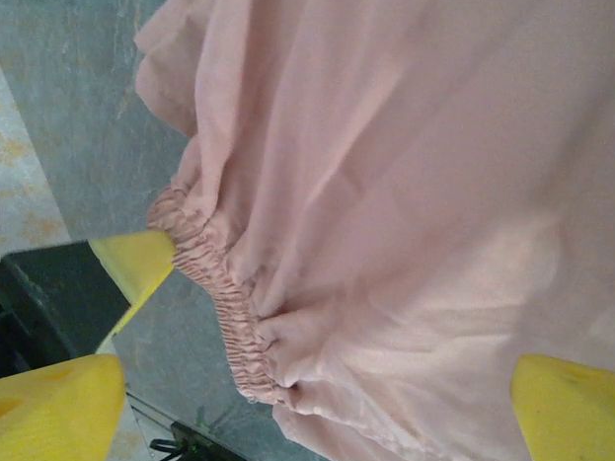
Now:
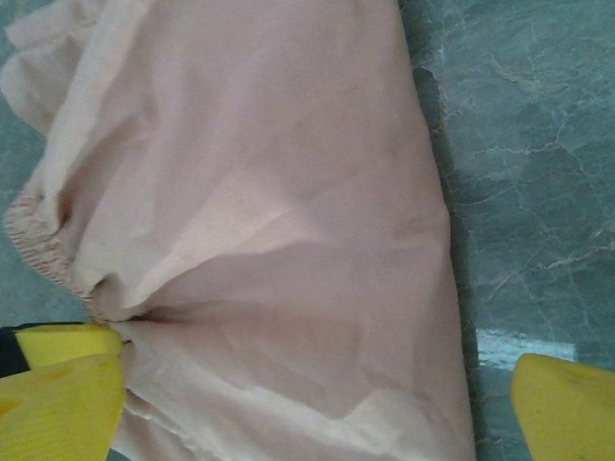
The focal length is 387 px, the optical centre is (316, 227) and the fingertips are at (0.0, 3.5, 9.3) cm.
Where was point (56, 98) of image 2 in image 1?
[184, 88]
